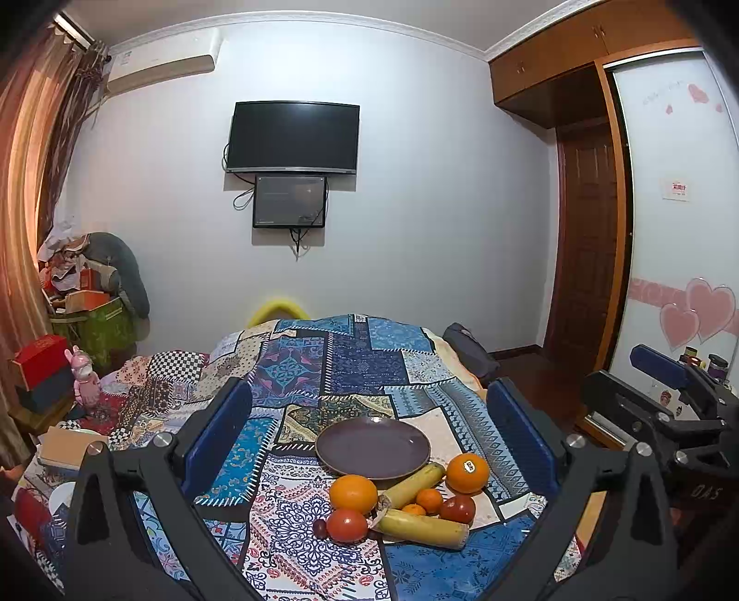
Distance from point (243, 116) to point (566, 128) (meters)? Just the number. 2.43
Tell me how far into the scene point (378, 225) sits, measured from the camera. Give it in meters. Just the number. 1.64
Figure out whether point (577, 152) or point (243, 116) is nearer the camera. point (243, 116)
